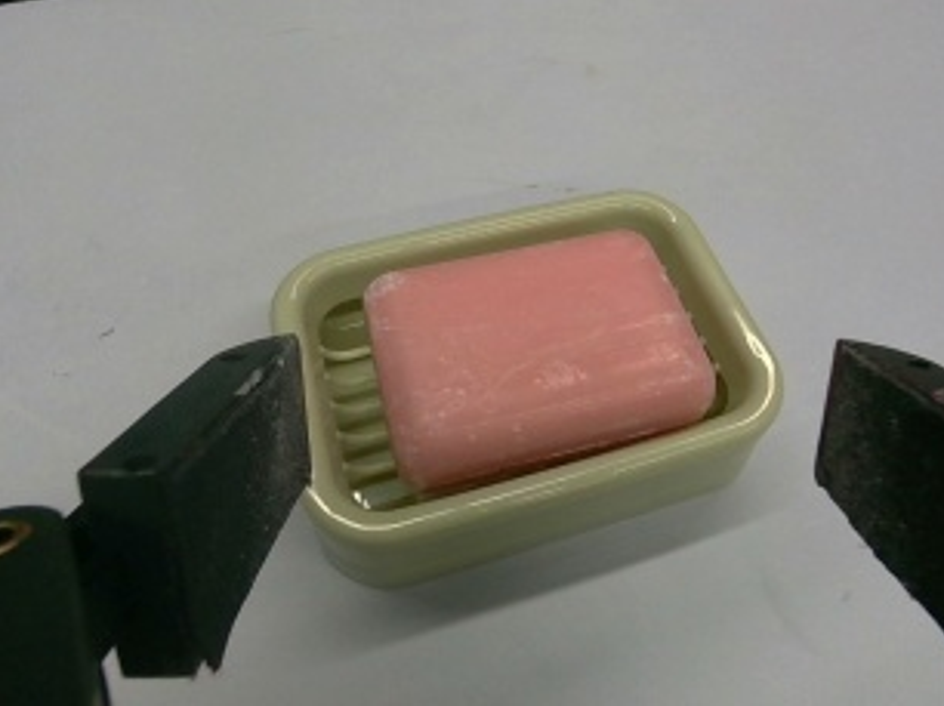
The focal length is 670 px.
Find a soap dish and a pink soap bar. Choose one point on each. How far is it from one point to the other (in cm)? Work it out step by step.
Soap dish: pixel (402, 537), depth ≈ 14.5 cm
Pink soap bar: pixel (541, 359), depth ≈ 15.3 cm
Offset in the image plane ≈ 4.9 cm
Depth offset = 15.3 - 14.5 = 0.8 cm
Straight-line distance = √(offset in the image plane² + depth offset²) = √(4.9² + 0.8²) = 5.0 cm
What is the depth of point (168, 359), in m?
0.201
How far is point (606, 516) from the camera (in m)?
0.172
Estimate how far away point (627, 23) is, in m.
0.301
